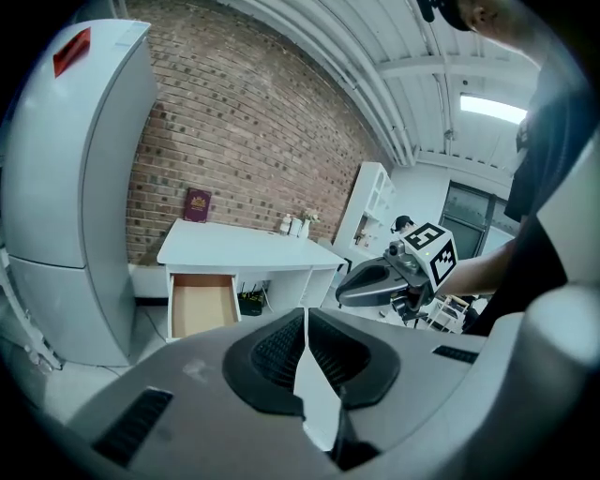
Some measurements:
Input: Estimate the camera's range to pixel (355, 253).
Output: 174.7 cm.
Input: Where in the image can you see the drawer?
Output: (200, 305)
